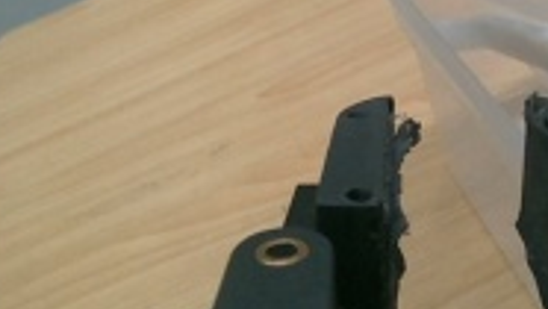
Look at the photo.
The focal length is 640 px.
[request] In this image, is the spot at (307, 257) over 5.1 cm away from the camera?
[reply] yes
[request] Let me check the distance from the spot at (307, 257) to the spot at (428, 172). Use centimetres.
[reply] ~22.2 cm
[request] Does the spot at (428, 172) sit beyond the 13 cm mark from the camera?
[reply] yes
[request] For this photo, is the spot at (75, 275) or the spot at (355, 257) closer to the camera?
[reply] Closer: the spot at (355, 257)
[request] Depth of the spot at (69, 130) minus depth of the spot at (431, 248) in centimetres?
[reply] 13.4 cm behind.
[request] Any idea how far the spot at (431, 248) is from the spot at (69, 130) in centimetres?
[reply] Looks like 22.9 cm.
